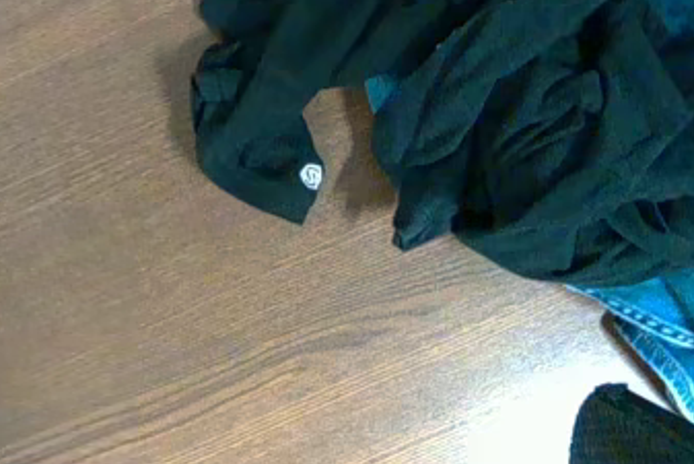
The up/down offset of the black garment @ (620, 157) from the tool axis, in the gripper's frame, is 6.8 cm down.
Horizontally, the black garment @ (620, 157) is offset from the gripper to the right.
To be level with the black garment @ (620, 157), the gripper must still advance 25.8 cm.
